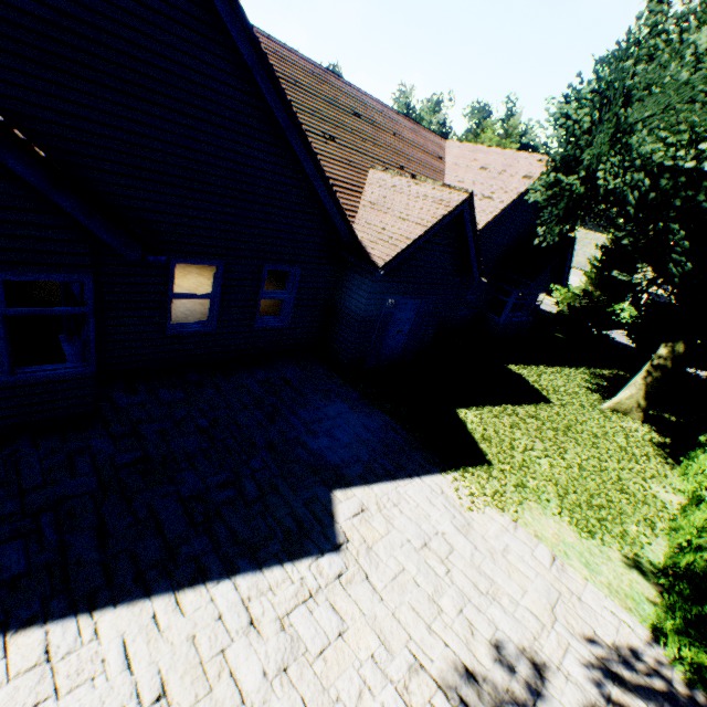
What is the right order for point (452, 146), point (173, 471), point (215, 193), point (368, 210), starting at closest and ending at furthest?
point (173, 471), point (215, 193), point (368, 210), point (452, 146)

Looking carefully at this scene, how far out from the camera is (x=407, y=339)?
460 inches

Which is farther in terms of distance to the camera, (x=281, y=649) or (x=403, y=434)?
(x=403, y=434)

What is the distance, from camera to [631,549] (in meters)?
6.86

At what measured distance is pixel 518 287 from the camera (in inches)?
634

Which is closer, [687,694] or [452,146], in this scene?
[687,694]

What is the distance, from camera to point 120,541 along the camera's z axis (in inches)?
175

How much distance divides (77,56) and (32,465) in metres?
5.62

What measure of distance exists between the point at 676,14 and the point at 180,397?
48.8 feet

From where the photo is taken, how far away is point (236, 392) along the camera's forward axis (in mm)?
7832

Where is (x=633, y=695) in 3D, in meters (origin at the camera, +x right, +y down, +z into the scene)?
(3.56, 4.35, 4.50)

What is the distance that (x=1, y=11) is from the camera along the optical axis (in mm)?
4148

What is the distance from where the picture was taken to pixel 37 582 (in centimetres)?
384

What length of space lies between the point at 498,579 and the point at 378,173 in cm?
1061

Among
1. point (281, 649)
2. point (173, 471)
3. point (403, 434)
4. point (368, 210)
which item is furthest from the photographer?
point (368, 210)

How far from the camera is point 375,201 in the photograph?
9.92m

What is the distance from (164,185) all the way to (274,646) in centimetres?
692

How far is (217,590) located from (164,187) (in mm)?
6204

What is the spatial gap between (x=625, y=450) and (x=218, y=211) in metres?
12.7

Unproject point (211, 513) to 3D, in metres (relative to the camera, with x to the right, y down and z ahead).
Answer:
(-2.05, 2.31, 5.12)

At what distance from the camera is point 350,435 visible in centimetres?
759

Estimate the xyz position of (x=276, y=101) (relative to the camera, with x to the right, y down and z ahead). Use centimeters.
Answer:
(-135, -444, 621)

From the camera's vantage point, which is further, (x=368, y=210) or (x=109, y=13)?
(x=368, y=210)
